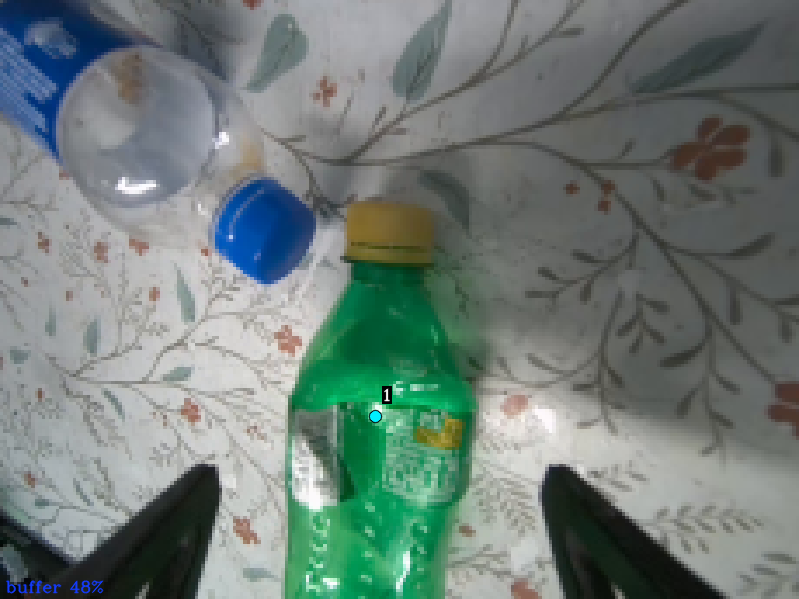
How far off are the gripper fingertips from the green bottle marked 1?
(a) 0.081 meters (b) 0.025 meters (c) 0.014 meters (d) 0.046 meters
b

